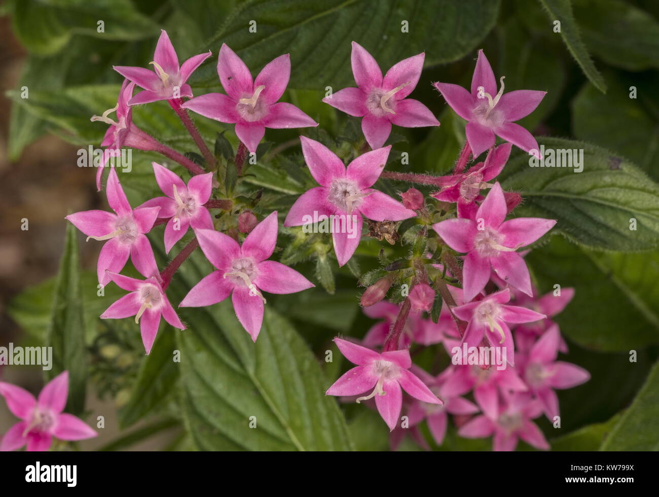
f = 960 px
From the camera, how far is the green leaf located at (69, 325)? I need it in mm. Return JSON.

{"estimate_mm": 134}

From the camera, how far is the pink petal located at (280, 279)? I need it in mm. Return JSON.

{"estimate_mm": 102}

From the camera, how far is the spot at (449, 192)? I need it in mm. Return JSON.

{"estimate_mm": 100}

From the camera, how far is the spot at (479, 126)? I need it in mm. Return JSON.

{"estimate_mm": 102}

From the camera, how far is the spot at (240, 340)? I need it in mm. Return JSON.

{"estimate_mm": 130}

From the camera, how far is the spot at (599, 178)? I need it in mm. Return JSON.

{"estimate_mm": 113}

